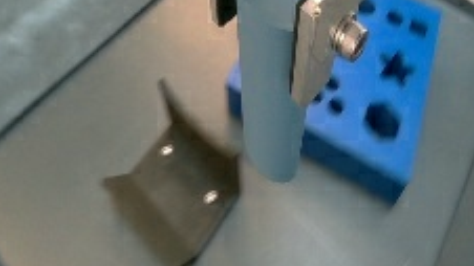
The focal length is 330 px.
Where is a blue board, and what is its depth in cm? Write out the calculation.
Pixel: (365, 126)
Opposite edges: (343, 174), (427, 6)
Size in the image = sqrt((427 - 343)^2 + (174 - 6)^2) = 188 px
True size: about 23.4 cm
Distance from the camera = focal length * true size / size in the image = 330 * 23.4 / 188 = 41.1 cm
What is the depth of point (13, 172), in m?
0.415
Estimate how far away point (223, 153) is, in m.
0.358
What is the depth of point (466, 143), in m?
0.430
